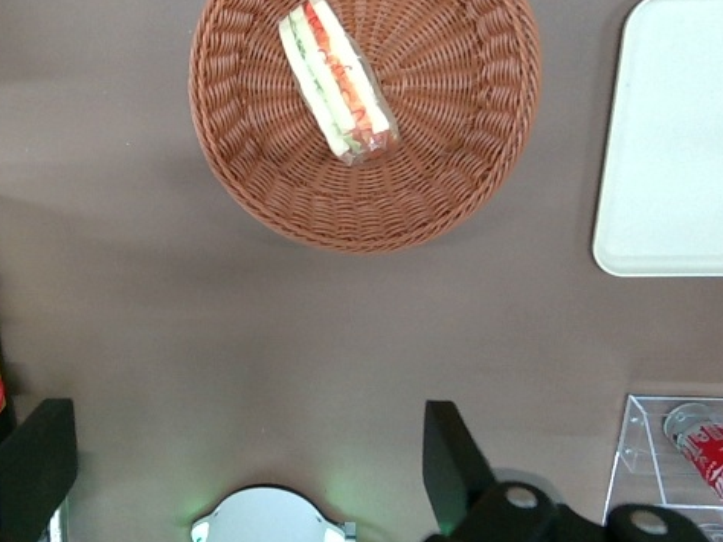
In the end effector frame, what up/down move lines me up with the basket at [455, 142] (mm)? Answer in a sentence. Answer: Moving 58 mm up aligns it.
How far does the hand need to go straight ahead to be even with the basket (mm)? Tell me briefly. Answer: Approx. 395 mm.
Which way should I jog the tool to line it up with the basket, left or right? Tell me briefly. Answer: Confirmed: right.
